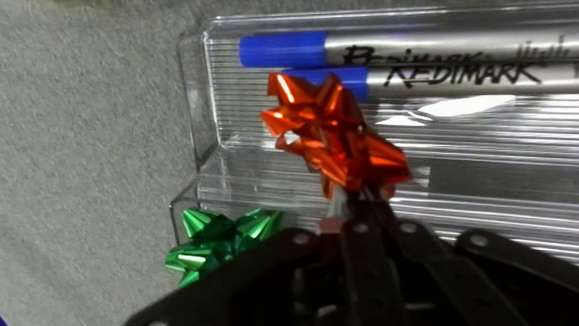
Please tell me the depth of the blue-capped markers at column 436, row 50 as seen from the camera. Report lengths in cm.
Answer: Depth: 19.3 cm.
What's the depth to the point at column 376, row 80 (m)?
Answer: The camera is 0.204 m from the point at column 376, row 80.
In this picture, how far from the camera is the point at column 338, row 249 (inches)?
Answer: Approximately 4.8 in.
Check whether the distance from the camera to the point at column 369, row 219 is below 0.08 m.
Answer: no
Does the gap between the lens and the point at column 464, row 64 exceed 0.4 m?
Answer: no
